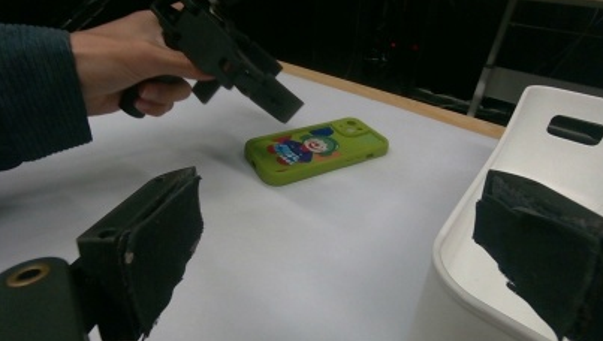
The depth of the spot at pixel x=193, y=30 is 9 in.
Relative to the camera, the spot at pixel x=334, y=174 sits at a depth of 13 in.
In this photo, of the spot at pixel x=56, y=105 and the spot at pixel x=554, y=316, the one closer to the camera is the spot at pixel x=554, y=316.
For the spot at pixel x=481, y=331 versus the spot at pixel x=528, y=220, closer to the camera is the spot at pixel x=528, y=220.
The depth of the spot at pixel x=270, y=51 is 66 in.
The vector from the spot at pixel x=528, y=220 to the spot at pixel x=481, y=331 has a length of 2 in.
